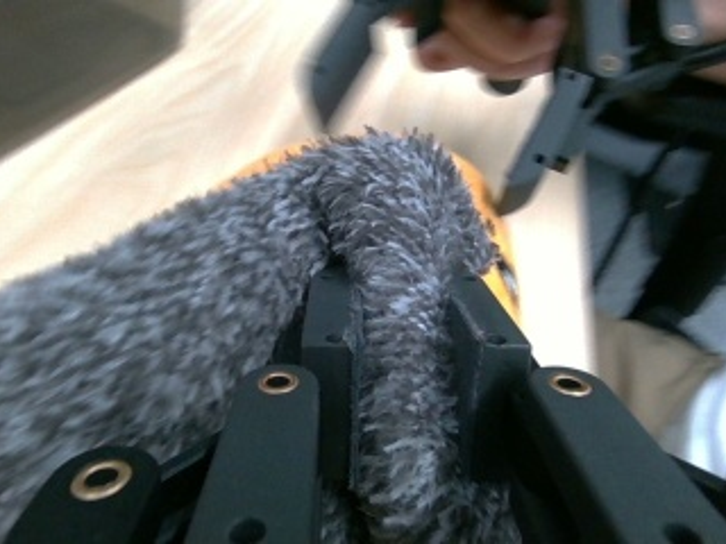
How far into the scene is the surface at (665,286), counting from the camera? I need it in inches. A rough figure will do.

Around 20 inches.

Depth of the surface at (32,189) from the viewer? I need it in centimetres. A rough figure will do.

Estimated at 23 centimetres.

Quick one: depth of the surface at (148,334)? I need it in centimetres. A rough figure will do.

9 centimetres, roughly.

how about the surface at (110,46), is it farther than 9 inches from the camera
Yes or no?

Yes

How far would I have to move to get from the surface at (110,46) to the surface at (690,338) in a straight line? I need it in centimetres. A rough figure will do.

Roughly 55 centimetres.

